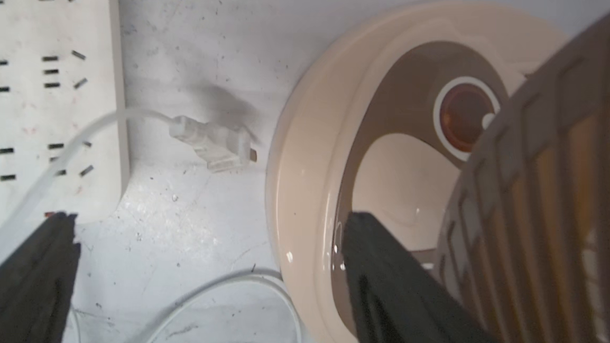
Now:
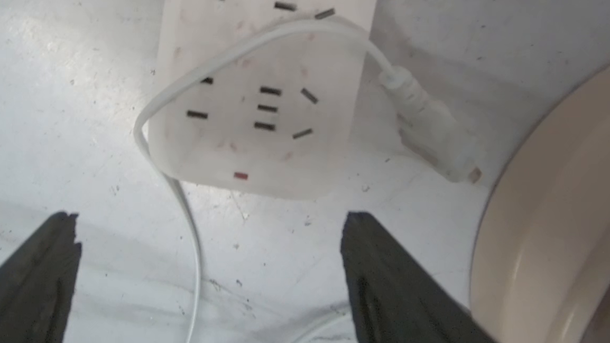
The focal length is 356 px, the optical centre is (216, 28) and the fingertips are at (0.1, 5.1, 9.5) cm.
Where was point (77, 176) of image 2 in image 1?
out of view
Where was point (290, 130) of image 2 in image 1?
[77, 170]
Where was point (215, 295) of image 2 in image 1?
[82, 322]
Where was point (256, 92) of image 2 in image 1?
[45, 149]
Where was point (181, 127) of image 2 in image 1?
out of view
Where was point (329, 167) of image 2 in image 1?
[111, 189]
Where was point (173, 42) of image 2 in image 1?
out of view
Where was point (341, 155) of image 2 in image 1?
[118, 178]
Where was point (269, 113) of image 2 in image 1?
[59, 162]
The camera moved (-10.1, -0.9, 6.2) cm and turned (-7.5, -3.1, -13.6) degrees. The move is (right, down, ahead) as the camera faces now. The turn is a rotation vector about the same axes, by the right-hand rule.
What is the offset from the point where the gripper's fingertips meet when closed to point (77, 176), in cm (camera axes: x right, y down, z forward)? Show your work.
Same point in image 1: out of view, so can't triangulate
Depth ≈ 16.6 cm
Right of the camera ≈ -6.4 cm
Down from the camera ≈ 6.5 cm
From the fingertips = (right, down, depth) - fingertips = (-6.4, 6.5, 16.6) - (0.1, 5.1, 9.5) = (-6.5, 1.4, 7.1) cm
Between the fingers? no
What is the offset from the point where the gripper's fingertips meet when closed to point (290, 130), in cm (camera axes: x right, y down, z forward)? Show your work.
Same point in image 1: (77, 170)
Lens distortion: small
With the camera's turn undone = (77, 170) rotated by (7.5, 3.1, 13.6) degrees = (81, 85)
Parallax in x = 81 - 290 = -209 px
Pixels from centre = 81 - 216 = -135 px
Depth = (focal length * move right - pixels from centre * move ahead) / parallax = (356 * (-10.1) - (-135) * 6.2) / (-209) = (-3595.6 - (-837)) / (-209) = -2758.6 / (-209) = 13.2 cm
Right of the camera ≈ 2.8 cm
Down from the camera ≈ 3.6 cm
From the fingertips = (right, down, depth) - fingertips = (2.8, 3.6, 13.2) - (0.1, 5.1, 9.5) = (2.7, -1.5, 3.7) cm
Between the fingers? no
